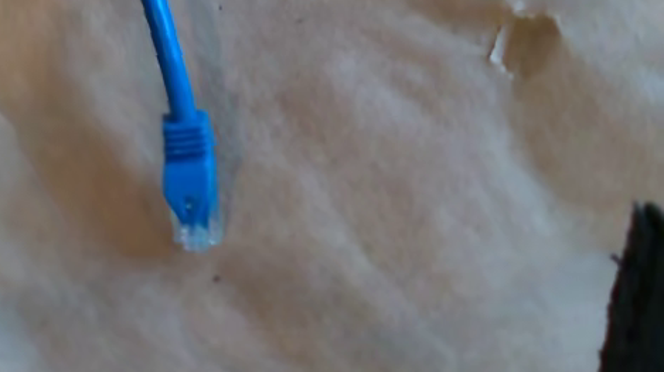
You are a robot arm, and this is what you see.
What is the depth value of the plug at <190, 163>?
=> The plug at <190, 163> lies at roughly 211 millimetres from the camera.
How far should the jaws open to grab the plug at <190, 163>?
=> The estimated width of the plug at <190, 163> is 13 millimetres.
